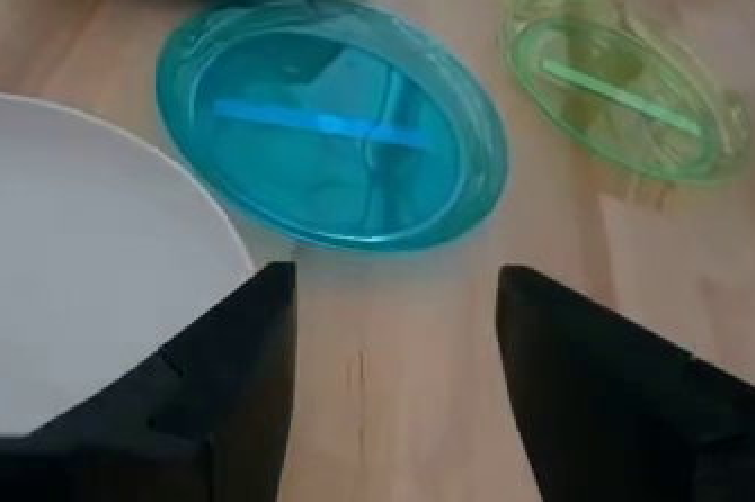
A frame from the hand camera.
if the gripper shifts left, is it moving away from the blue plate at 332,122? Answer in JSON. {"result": false}
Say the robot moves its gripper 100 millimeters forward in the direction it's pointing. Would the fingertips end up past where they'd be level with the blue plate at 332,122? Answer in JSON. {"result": false}
